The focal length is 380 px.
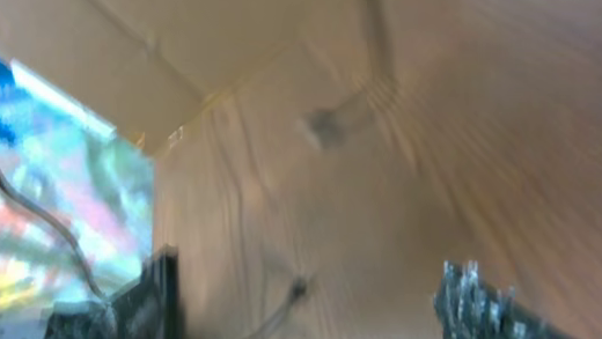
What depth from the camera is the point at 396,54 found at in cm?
56.2

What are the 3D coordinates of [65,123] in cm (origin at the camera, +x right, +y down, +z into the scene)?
(-52.7, -10.4, 81.9)

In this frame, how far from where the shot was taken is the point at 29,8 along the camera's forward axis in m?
0.679

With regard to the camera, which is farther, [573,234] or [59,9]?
[59,9]

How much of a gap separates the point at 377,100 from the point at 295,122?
14.9 centimetres

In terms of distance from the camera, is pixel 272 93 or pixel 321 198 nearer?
pixel 321 198

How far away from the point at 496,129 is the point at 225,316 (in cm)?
38.8

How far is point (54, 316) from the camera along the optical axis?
0.395 metres

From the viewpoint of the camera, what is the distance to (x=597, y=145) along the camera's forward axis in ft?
1.082

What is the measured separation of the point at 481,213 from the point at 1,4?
85.2 cm

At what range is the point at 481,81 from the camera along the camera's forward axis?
44.1cm

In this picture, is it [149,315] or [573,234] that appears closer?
[149,315]

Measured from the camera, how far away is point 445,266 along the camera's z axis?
1.147ft

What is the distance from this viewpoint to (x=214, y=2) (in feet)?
2.462

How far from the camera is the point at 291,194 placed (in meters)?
0.529

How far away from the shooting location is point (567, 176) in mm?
330

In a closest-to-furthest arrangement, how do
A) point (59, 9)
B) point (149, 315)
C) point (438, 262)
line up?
point (149, 315) → point (438, 262) → point (59, 9)

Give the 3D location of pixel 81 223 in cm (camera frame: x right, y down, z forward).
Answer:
(-58.9, 14.6, 98.4)

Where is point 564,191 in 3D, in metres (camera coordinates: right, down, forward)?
(0.225, 0.019, 0.326)

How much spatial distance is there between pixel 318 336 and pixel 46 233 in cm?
91.2

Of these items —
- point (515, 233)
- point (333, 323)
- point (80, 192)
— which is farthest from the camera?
point (80, 192)

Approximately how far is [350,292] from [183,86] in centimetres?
62.7

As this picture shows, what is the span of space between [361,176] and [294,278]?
149mm
